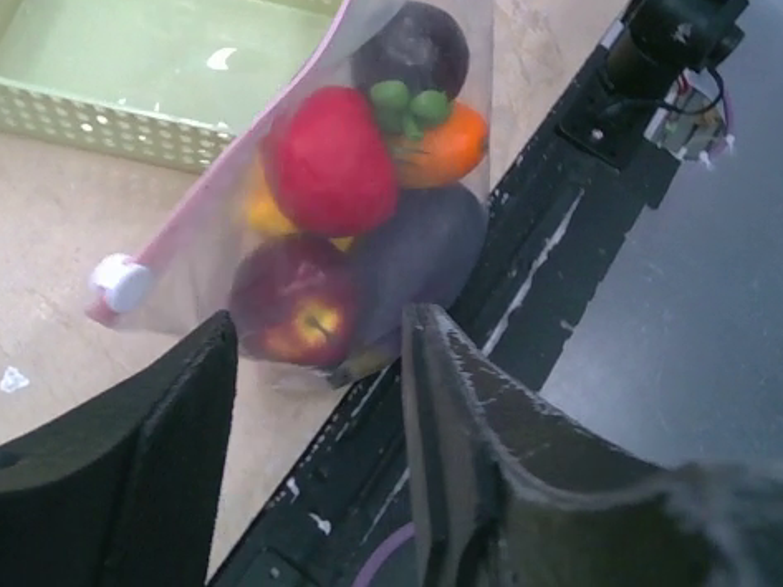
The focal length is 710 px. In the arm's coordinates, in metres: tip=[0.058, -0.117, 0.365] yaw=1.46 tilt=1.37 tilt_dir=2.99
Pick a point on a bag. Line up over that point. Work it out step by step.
Bag: pixel (320, 276)
Going straight down, the gripper lands at: (258, 507)
Offset right in the picture ≈ 0.020 m
Offset up in the picture ≈ 0.095 m
Picture right, in the arm's axes = (cos(yaw), sin(yaw)) = (cos(1.46), sin(1.46)) = (0.111, 0.994)
Picture up, in the arm's axes = (-sin(yaw), cos(yaw)) = (-0.994, 0.111)
Move = offset right · picture right + offset up · picture up = 0.020 · (0.111, 0.994) + 0.095 · (-0.994, 0.111) = (-0.092, 0.030) m
Goal = tip + move = (0.058, -0.117) + (-0.092, 0.030) = (-0.034, -0.087) m
Length of the move = √((-0.092)² + 0.030²) = 0.097 m
Already lined up (within 0.02 m)? 0.097 ≥ 0.02, so no
